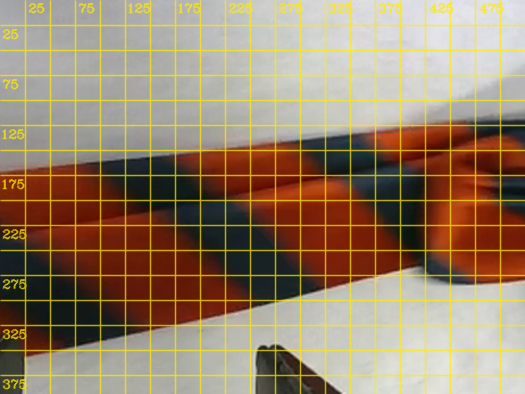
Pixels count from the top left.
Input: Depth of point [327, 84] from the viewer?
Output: About 7.6in.
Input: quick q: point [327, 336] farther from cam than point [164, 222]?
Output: Yes.
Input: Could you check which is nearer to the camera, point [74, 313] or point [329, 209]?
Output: Point [74, 313].
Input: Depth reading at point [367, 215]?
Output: About 7.9in.
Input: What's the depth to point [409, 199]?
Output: About 8.2in.
